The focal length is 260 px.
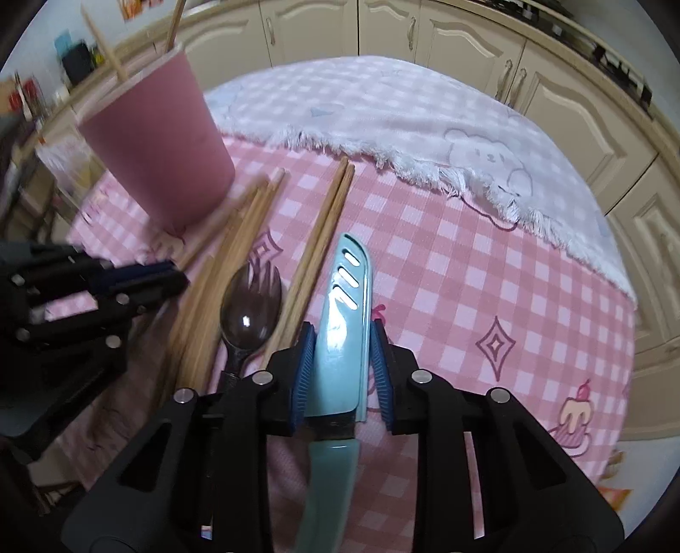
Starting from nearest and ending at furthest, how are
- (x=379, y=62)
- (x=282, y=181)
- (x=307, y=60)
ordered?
(x=282, y=181) → (x=379, y=62) → (x=307, y=60)

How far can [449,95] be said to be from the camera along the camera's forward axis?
0.220 meters

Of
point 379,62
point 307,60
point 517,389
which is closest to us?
point 517,389

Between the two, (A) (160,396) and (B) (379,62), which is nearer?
(A) (160,396)

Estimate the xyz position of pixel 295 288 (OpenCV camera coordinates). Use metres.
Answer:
(-0.025, 0.014, 0.139)

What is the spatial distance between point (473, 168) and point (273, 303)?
0.162 metres

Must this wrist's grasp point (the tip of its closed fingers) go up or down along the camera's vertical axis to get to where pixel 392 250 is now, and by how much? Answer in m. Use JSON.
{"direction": "up", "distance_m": 0.043}

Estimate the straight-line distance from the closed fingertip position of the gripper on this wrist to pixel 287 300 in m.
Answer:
0.034

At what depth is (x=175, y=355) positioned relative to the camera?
123 millimetres

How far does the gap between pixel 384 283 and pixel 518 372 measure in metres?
0.095

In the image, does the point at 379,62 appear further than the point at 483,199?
Yes

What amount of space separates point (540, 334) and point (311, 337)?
0.133m

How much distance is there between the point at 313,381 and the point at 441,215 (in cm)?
12.3

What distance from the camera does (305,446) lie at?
0.344ft

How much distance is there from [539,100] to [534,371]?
2.235 feet

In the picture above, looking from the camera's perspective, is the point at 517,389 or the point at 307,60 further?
the point at 307,60

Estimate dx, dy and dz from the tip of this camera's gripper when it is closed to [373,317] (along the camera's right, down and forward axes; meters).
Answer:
(0.015, -0.008, 0.003)

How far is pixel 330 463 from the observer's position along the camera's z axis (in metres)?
0.093

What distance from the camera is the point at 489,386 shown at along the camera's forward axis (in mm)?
112

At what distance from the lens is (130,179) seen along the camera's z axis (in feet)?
0.380

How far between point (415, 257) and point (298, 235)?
70 mm

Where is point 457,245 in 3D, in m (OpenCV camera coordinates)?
(0.070, -0.010, 0.148)

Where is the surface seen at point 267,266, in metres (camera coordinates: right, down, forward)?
(-0.042, 0.003, 0.146)

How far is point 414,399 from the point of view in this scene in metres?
0.072

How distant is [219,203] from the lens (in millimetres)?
171

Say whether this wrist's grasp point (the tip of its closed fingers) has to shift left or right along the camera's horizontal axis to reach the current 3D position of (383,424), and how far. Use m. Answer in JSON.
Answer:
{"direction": "right", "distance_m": 0.019}

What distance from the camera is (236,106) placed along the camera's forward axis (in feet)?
0.744
